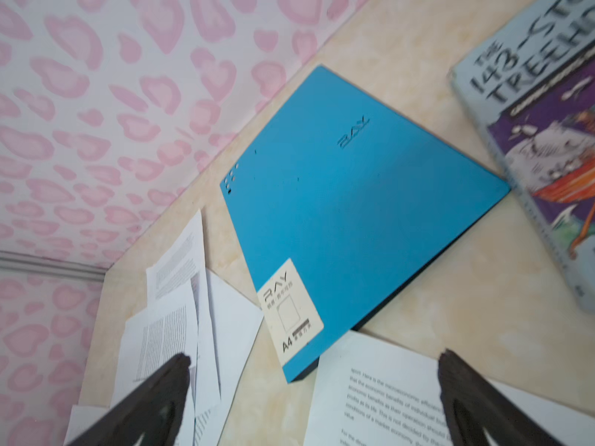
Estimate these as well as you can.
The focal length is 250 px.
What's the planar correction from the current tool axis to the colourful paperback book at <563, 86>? right: 164 millimetres; up: 89 millimetres
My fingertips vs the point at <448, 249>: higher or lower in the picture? lower
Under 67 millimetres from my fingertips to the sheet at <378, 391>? nope
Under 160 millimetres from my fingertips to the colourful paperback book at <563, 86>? nope
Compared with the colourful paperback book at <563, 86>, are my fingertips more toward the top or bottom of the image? bottom
